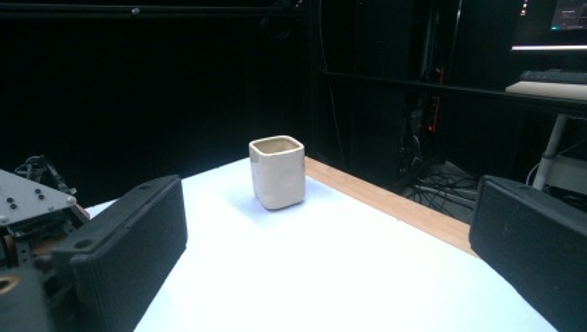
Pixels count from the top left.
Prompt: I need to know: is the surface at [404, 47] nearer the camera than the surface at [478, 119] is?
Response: Yes

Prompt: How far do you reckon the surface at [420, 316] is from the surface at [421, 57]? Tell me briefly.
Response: I get 6.5 feet.

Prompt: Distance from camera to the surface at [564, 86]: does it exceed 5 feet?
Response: No

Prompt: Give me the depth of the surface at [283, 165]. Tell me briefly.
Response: It's roughly 1.6 feet from the lens.

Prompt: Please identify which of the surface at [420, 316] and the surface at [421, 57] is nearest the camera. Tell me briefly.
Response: I'd say the surface at [420, 316].

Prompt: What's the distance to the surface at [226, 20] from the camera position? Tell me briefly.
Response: Looks like 4.1 feet.

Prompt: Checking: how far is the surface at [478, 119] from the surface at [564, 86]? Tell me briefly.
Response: Estimated: 2.5 feet.

